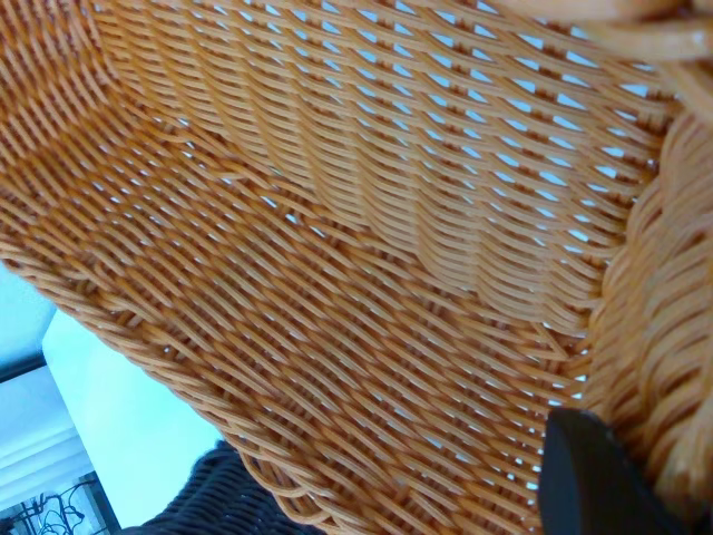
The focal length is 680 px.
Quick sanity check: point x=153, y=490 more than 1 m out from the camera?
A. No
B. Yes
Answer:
A.
